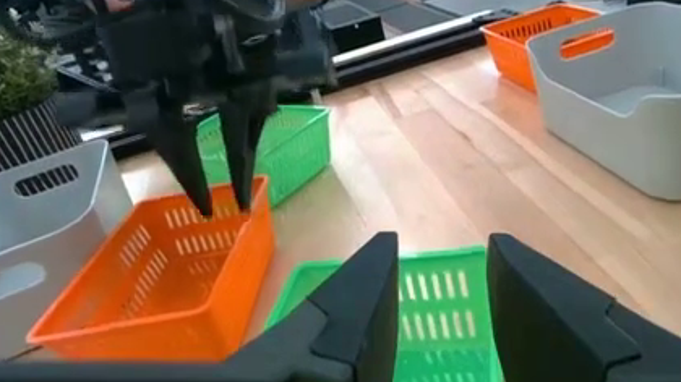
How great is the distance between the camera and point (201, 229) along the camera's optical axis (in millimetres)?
421

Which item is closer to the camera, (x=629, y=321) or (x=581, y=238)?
(x=629, y=321)

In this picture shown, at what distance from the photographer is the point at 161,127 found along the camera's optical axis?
34.4 cm

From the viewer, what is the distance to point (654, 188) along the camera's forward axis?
33.5 centimetres

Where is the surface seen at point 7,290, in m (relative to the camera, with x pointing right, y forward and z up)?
(-0.223, 0.379, -0.067)

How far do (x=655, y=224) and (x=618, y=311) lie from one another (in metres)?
0.30

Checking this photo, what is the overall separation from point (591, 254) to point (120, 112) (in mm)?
311

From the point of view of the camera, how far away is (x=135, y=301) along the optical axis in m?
0.38

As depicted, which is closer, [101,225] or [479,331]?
[479,331]

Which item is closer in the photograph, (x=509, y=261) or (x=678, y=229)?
(x=509, y=261)

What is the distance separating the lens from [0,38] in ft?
1.84

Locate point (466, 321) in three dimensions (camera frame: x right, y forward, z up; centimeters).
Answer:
(6.5, 26.8, -6.7)

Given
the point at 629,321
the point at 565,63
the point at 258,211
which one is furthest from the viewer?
the point at 565,63

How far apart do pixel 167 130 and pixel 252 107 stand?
5.5cm

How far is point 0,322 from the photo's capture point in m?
0.38

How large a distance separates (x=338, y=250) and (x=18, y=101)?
0.39 metres

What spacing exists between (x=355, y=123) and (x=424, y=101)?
8.6cm

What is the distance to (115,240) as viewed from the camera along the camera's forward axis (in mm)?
379

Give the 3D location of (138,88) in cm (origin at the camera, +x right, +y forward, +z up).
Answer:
(-12.2, 33.4, 6.3)

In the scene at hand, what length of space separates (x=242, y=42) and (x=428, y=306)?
0.20 metres

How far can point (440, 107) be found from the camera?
1.932 ft

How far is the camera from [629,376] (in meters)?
0.06

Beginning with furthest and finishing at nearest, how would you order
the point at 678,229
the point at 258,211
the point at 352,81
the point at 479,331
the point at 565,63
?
the point at 352,81
the point at 565,63
the point at 258,211
the point at 678,229
the point at 479,331
